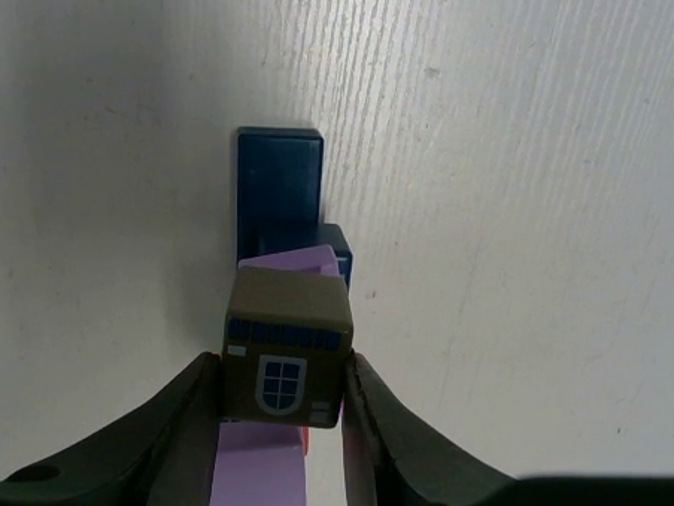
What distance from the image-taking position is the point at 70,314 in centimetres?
23.0

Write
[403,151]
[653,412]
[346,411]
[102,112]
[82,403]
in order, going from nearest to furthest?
[346,411]
[102,112]
[403,151]
[82,403]
[653,412]

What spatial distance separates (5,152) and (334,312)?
14.4cm

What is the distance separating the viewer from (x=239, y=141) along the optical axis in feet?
0.667

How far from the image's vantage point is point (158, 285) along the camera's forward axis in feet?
0.759

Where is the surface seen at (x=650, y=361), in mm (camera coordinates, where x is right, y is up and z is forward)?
(152, -53, 285)

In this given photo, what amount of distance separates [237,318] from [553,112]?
0.159 meters

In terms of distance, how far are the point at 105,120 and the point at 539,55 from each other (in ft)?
0.515

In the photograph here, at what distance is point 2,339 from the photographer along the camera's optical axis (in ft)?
0.754

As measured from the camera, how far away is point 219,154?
0.215 m

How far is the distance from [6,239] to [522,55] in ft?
0.664

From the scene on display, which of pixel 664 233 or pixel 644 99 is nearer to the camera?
pixel 644 99

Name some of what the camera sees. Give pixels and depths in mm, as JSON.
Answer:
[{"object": "wood block tower", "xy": [276, 178], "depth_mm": 208}]

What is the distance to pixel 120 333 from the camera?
23.7 centimetres

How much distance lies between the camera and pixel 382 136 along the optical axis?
0.223m

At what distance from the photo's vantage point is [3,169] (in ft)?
0.672

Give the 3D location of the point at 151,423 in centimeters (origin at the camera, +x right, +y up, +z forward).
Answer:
(-3.0, -2.8, 9.2)
